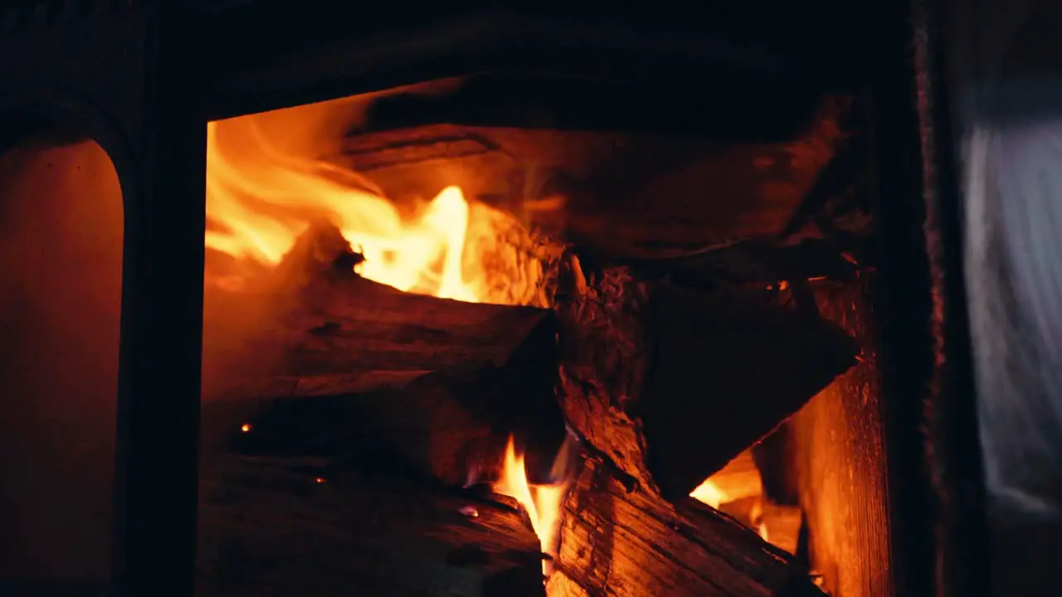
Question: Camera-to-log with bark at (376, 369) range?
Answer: 0.451 m

